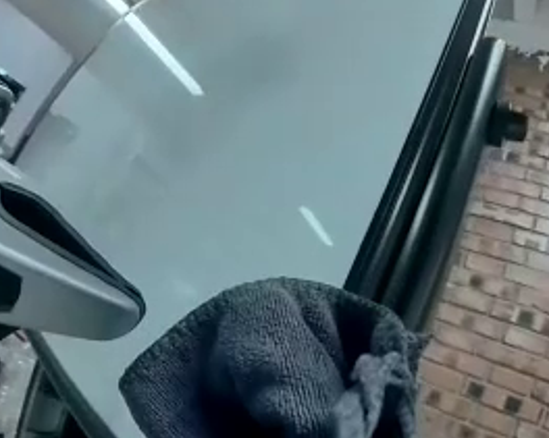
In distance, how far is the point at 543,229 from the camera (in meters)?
0.727

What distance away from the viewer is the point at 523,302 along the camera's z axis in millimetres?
671

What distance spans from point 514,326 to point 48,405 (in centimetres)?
164.3

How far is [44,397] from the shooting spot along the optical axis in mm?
970

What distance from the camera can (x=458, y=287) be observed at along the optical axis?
2.576 feet

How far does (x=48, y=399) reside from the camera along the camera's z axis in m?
0.985

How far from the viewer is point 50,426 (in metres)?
1.017

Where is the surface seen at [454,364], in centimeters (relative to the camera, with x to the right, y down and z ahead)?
(47.8, 37.1, 68.9)

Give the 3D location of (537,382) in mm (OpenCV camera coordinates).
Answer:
(663, 381, 551)

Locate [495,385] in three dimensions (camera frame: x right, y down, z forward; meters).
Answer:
(0.568, 0.403, 0.606)

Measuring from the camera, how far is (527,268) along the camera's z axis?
27.79 inches

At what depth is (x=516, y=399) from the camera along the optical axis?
559mm

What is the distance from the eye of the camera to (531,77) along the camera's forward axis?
0.994 metres
